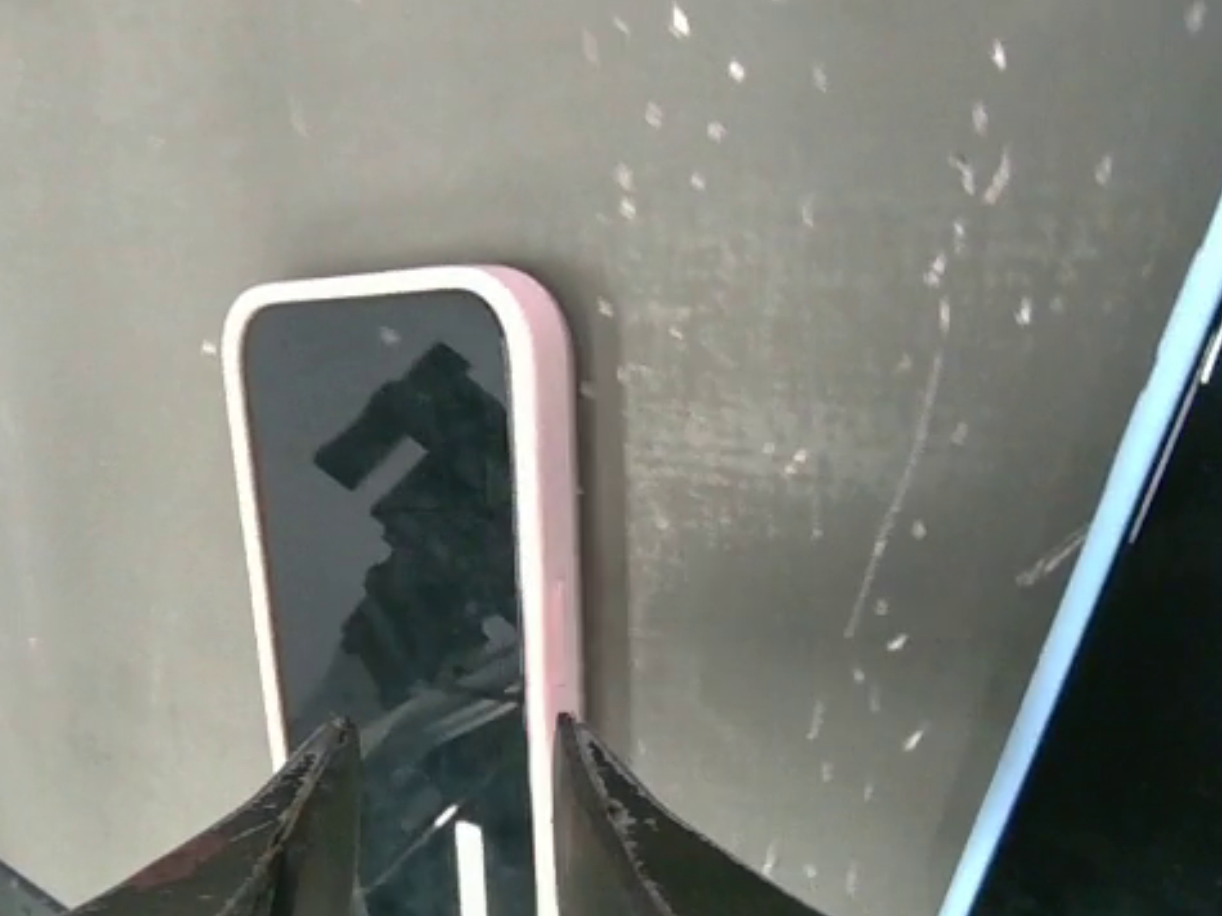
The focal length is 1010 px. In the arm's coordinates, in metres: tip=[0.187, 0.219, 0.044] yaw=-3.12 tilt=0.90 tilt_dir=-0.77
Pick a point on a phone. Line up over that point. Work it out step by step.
Phone: pixel (400, 402)
Where the gripper would land: (544, 703)
Gap right in the image ≈ -0.031 m
Gap up in the image ≈ 0.047 m
Image right, in the arm's axes = (cos(yaw), sin(yaw)) = (cos(-3.12), sin(-3.12)) = (-1.000, -0.022)
Image up, in the arm's axes = (-sin(yaw), cos(yaw)) = (0.022, -1.000)
Move = gap right × image right + gap up × image up = -0.031 × (-1.000, -0.022) + 0.047 × (0.022, -1.000) = (0.032, -0.046) m
Goal = tip + move = (0.187, 0.219) + (0.032, -0.046) = (0.219, 0.173) m
Length of the move = √(0.032² + (-0.046)²) = 0.056 m
Lined up before the move (within 0.02 m)? 0.056 ≥ 0.02, so no
